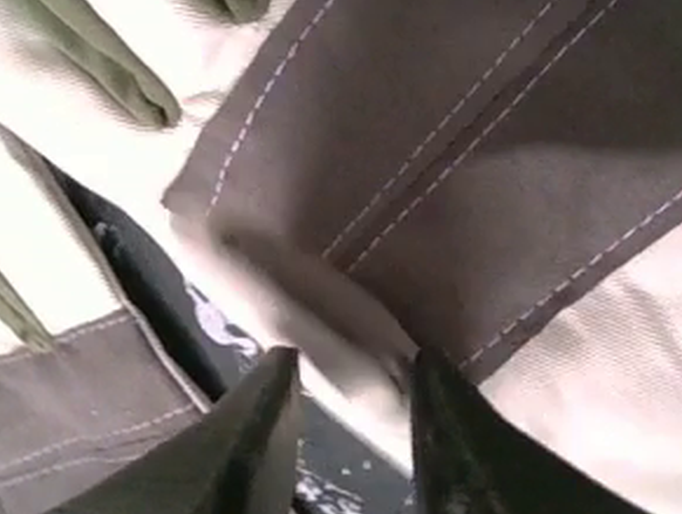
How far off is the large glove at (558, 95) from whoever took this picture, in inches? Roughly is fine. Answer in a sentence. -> From the viewpoint of this photo, the large glove at (558, 95) is 6 inches away.
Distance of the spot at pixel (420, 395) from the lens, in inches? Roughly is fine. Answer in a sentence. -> The spot at pixel (420, 395) appears at a camera distance of 5 inches.
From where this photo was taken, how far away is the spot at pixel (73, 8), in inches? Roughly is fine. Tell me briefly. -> The depth of the spot at pixel (73, 8) is 7 inches.
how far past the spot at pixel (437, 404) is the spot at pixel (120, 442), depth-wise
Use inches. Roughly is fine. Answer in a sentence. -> Behind the spot at pixel (437, 404), at a greater camera distance, sits the spot at pixel (120, 442), by 6 inches.
